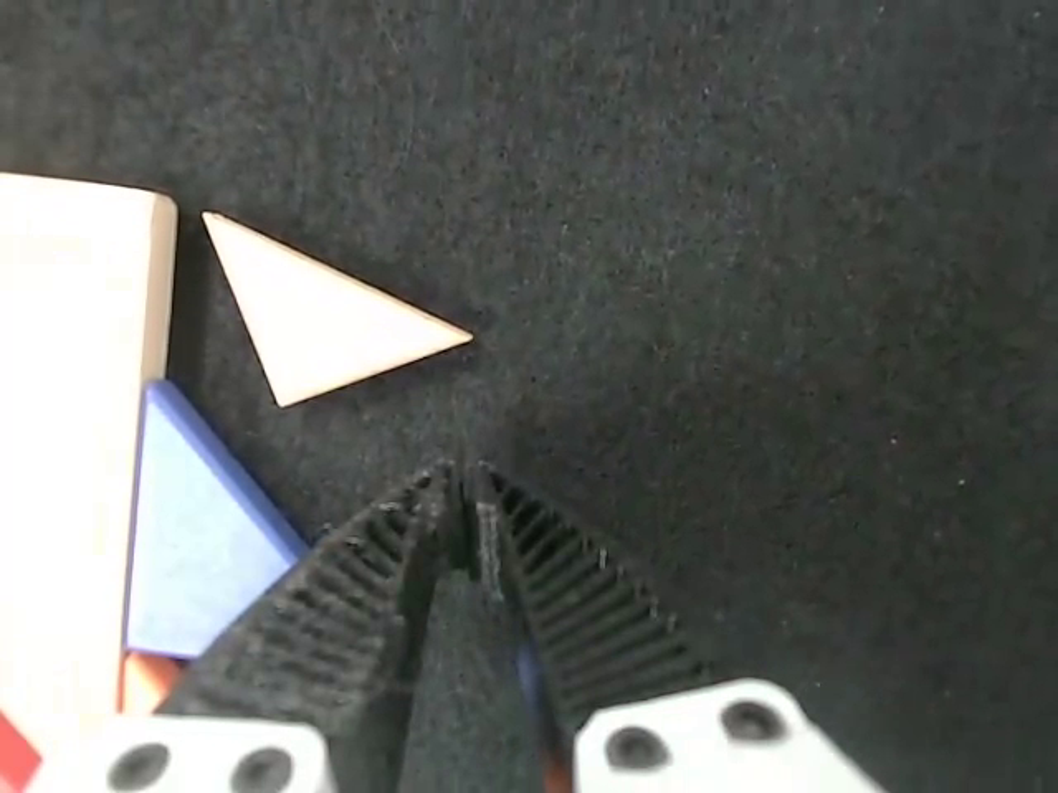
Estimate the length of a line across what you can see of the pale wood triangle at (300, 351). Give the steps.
True size: about 2.6 cm
Endpoints: (276, 404), (339, 271)
Size in the image = sqrt((339 - 276)^2 + (404 - 271)^2) = 147 px
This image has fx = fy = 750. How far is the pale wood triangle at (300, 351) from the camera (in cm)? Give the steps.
Depth = focal length * true size / size in the image = 750 * 2.6 / 147 = 13.3 cm
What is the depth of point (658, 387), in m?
0.136
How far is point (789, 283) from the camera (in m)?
0.134
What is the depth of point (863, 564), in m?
0.138
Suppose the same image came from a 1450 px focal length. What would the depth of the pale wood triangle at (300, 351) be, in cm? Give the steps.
Depth = focal length * true size / size in the image = 1450 * 2.6 / 147 = 25.6 cm
